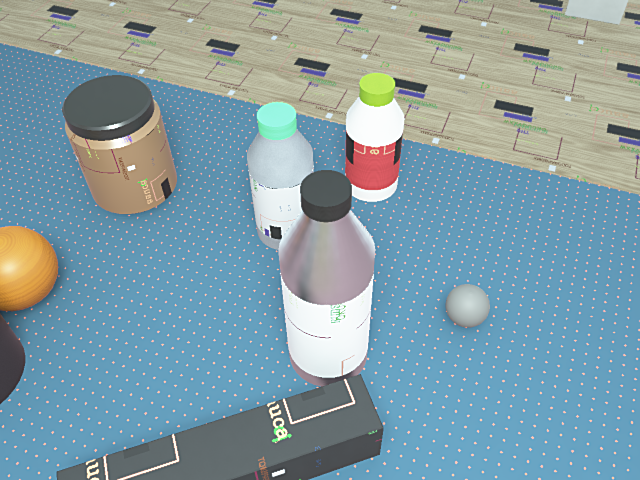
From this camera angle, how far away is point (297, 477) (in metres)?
0.428

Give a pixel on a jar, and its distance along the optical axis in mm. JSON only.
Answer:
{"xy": [120, 143], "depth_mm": 536}

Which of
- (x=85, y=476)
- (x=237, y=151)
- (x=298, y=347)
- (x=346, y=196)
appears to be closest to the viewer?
(x=346, y=196)

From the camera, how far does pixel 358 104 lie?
54.8cm

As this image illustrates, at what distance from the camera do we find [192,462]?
0.400 meters

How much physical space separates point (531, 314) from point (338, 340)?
185 mm

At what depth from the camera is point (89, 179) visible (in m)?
0.574

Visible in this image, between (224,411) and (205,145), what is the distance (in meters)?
0.302

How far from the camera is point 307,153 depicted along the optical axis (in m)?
0.510

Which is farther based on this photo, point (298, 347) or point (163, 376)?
point (163, 376)

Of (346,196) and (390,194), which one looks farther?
(390,194)

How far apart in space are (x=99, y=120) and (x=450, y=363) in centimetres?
34.8

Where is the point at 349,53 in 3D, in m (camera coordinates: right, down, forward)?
(0.109, -0.689, 2.340)

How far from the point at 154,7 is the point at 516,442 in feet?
8.264

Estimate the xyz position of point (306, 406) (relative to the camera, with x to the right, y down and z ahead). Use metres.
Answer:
(-0.009, 0.111, 0.423)

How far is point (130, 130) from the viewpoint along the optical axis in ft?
1.752

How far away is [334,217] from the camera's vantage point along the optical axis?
0.362 m

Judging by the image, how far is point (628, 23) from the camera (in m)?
2.438
